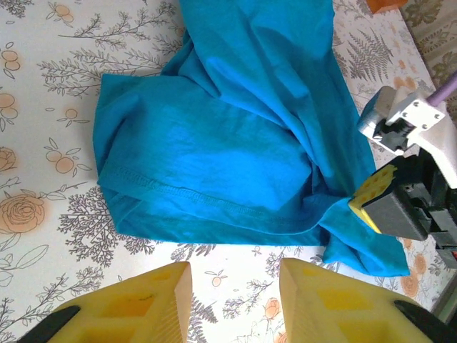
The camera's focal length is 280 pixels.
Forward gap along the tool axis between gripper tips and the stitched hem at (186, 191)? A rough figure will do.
Around 13 centimeters to go.
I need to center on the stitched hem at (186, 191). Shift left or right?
Left.
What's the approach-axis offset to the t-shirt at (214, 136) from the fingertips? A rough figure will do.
It's 15 centimeters.
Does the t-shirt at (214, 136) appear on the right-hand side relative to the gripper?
No.
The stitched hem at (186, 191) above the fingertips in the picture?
Yes.
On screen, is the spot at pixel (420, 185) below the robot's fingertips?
No.
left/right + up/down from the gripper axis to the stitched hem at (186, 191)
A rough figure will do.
It's 4 centimeters left and 4 centimeters down in the gripper's frame.
